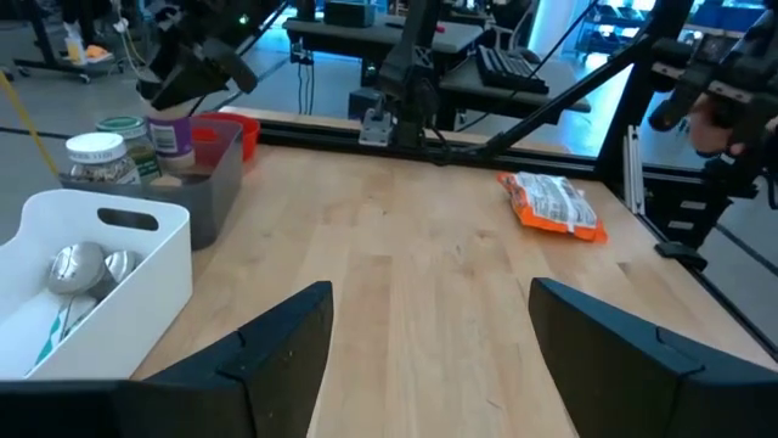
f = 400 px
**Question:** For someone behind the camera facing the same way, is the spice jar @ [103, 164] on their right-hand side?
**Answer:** no

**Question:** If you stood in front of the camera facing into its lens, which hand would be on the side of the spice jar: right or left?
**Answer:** right

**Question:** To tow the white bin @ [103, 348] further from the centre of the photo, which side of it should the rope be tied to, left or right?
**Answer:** left

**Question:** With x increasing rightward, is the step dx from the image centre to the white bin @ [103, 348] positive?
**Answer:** no

